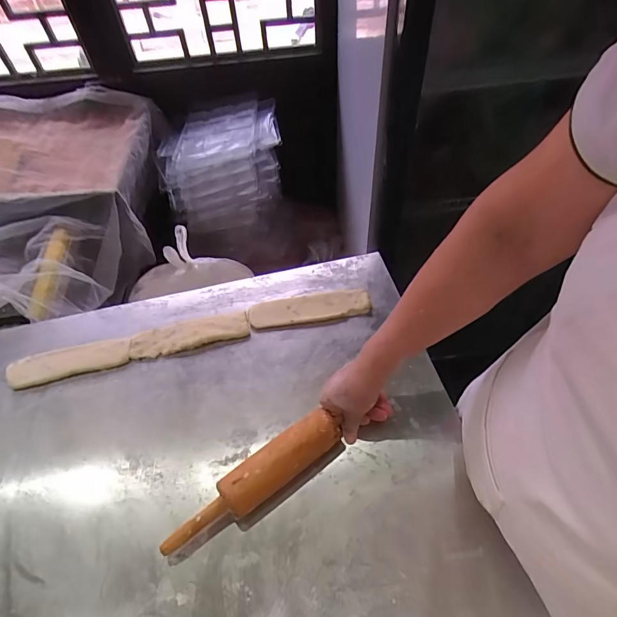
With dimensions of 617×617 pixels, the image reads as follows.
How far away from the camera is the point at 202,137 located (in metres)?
1.06

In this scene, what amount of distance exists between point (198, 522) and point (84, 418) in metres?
0.25

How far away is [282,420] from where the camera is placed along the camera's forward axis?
60.3 centimetres

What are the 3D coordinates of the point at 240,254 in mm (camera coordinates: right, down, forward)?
(-213, -169, 1265)

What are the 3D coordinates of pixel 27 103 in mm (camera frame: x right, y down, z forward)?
(-754, -551, 1086)

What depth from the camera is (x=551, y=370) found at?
11.69 inches

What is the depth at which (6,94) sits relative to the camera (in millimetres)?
1069

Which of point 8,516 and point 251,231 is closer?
point 8,516

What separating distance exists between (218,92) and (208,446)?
0.95 m

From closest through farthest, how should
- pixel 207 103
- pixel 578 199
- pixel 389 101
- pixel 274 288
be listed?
pixel 578 199 < pixel 389 101 < pixel 274 288 < pixel 207 103

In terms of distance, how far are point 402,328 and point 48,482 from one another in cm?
52.6

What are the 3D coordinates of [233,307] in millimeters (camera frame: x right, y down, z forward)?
(-138, -2, 743)

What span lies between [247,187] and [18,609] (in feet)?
3.01

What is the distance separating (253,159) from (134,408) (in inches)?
27.76

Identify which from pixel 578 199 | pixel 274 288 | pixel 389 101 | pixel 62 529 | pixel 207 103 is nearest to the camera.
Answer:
pixel 578 199

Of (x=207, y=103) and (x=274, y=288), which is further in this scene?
(x=207, y=103)

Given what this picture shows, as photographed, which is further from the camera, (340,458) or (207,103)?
(207,103)

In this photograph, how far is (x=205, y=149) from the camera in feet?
3.43

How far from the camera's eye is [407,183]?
0.79 metres

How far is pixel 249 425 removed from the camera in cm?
60.1

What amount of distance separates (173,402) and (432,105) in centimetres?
63.8

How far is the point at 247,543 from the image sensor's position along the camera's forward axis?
0.51m

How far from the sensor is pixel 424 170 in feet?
2.59
